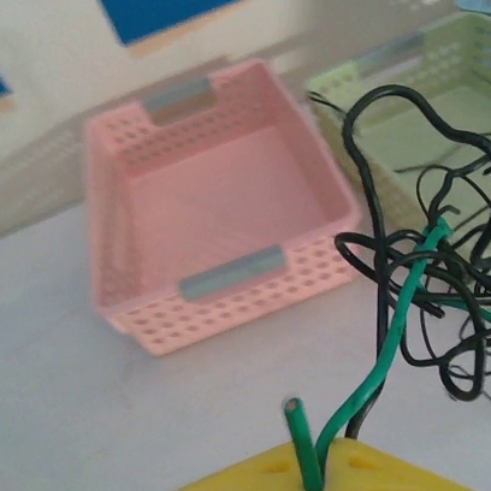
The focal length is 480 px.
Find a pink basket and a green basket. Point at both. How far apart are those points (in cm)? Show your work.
Pink basket: pixel (220, 201), depth ≈ 50.6 cm
Green basket: pixel (487, 77), depth ≈ 51.5 cm
Difference across the image ≈ 32.2 cm
Depth difference = 51.5 - 50.6 = 0.9 cm
Distance = √(difference across the image² + depth difference²) = √(32.2² + 0.9²) = 32.2 cm
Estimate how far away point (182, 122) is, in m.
0.538
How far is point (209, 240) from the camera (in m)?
0.473
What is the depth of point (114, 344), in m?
0.422
